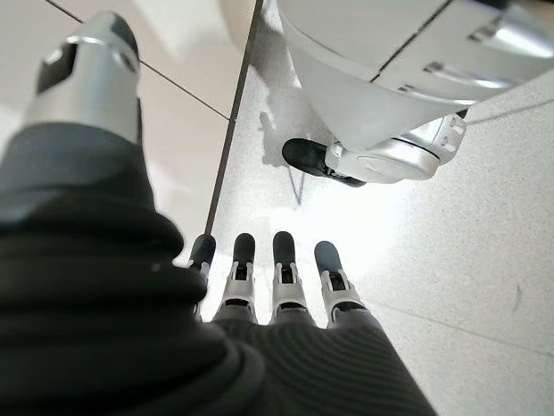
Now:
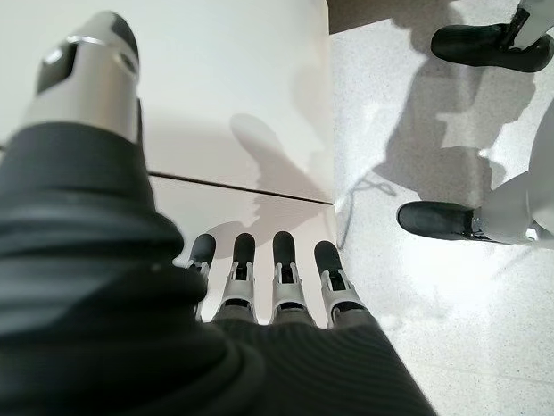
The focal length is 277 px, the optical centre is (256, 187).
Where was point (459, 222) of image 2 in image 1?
[322, 160]
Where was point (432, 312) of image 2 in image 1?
[283, 228]
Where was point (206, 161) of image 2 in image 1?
out of view
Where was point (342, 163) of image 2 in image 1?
[252, 88]
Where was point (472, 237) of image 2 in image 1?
[328, 174]
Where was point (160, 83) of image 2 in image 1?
out of view
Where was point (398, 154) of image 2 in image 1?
[300, 93]
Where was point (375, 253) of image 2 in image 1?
[255, 176]
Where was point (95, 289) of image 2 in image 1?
on the gripper
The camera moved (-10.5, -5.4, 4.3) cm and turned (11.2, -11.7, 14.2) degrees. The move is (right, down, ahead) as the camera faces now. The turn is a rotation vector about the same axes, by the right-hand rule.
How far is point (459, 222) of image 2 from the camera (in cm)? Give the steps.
In image 1: (322, 160)
Lens distortion: too large to triangulate
Depth by eye ≈ 49.8 cm
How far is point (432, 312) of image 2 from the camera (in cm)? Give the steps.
In image 1: (283, 228)
Lens distortion: too large to triangulate
Depth by eye ≈ 52.8 cm
